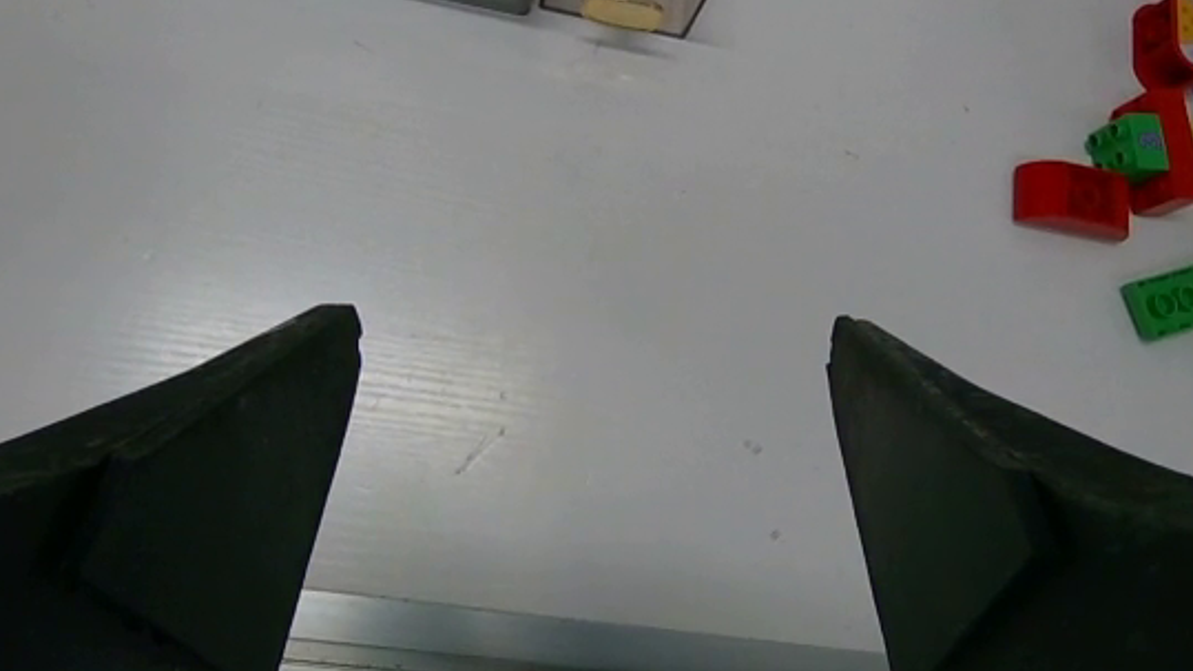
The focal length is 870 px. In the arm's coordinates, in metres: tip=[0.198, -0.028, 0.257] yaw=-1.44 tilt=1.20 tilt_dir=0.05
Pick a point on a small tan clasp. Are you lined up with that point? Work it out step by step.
Small tan clasp: pixel (625, 1)
Where the gripper would land, going straight down: (500, 439)
Offset right in the picture: about 0.045 m
Offset up in the picture: about 0.200 m
Picture right, in the arm's axes = (cos(yaw), sin(yaw)) = (cos(-1.44), sin(-1.44)) = (0.130, -0.991)
Picture up, in the arm's axes = (-sin(yaw), cos(yaw)) = (0.991, 0.130)
Move = offset right * picture right + offset up * picture up = 0.045 * (0.130, -0.991) + 0.200 * (0.991, 0.130) = (0.204, -0.019) m
Goal = tip + move = (0.198, -0.028) + (0.204, -0.019) = (0.402, -0.047) m
Distance to move = sqrt(0.204^2 + (-0.019)^2) = 0.205 m
Lined up (within 0.02 m)? 0.205 >= 0.02, so no
